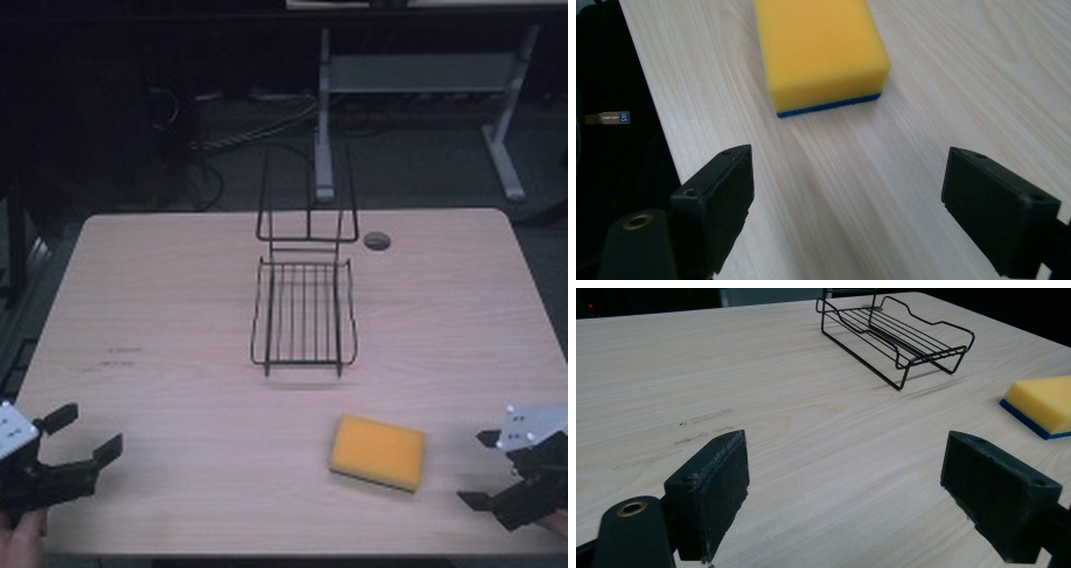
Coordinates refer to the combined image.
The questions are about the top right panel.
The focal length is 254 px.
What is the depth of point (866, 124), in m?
0.163
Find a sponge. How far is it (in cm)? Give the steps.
Pixel: (818, 49)
Endpoints: (763, 59), (881, 40)
Size in pixels = √((881 - 763)² + (59 - 40)²) = 120 px
Actual size ≈ 6.8 cm
Distance = focal length × actual size / size in pixels = 254 × 6.8 / 120 = 14.4 cm
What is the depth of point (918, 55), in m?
0.181
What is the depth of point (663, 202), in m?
0.224
